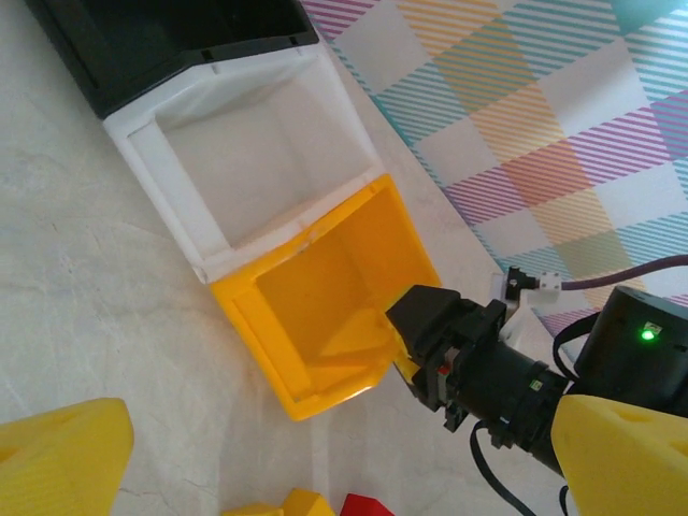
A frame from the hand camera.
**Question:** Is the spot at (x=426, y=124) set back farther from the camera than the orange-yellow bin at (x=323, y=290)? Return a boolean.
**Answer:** true

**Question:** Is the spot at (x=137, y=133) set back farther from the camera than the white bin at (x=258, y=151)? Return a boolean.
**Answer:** false

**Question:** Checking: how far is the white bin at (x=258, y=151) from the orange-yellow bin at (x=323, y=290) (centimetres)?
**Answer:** 14.0 cm

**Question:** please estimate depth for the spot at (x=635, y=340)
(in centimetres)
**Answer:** 22.9 cm

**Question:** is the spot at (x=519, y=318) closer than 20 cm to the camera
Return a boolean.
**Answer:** false

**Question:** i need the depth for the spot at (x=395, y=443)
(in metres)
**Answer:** 0.415 m

